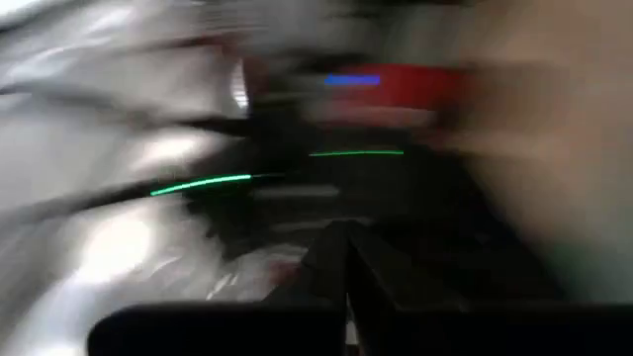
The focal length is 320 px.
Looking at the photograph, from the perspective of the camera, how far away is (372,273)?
0.239ft

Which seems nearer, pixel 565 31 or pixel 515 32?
pixel 565 31

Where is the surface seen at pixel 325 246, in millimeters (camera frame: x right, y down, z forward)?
(2, 17, 83)

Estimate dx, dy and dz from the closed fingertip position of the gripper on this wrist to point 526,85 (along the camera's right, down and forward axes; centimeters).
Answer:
(22.1, -12.4, 24.2)

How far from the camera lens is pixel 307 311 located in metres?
0.034

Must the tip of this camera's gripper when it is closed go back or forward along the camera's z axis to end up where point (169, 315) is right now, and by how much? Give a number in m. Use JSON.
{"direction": "back", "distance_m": 0.075}

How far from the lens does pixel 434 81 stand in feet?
1.508

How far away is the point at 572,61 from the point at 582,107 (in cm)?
5.0

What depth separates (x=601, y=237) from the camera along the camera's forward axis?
23.3cm

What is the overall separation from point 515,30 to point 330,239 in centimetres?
43.2

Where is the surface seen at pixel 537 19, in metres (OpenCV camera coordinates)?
(0.242, -0.178, 0.350)

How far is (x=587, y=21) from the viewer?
0.913ft

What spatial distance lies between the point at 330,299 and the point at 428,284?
20 mm

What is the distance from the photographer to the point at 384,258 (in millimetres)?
76

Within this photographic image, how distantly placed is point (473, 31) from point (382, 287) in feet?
1.762

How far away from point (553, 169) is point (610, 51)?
0.333ft

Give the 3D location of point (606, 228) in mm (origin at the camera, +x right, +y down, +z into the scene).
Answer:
(210, 35, 230)

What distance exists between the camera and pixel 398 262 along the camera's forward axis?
0.242 ft

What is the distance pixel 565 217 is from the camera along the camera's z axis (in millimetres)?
270

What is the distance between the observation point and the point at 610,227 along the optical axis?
228 mm

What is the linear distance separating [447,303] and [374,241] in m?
0.032

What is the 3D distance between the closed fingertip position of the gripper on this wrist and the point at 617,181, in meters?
0.238

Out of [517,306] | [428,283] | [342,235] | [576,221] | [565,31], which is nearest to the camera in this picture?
[517,306]

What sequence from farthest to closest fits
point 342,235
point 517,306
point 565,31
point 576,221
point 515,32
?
1. point 515,32
2. point 565,31
3. point 576,221
4. point 342,235
5. point 517,306

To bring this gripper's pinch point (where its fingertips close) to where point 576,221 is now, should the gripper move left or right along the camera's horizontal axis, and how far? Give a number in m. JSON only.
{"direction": "right", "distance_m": 0.200}

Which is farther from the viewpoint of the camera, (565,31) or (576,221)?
(565,31)

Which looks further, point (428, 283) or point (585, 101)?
point (585, 101)
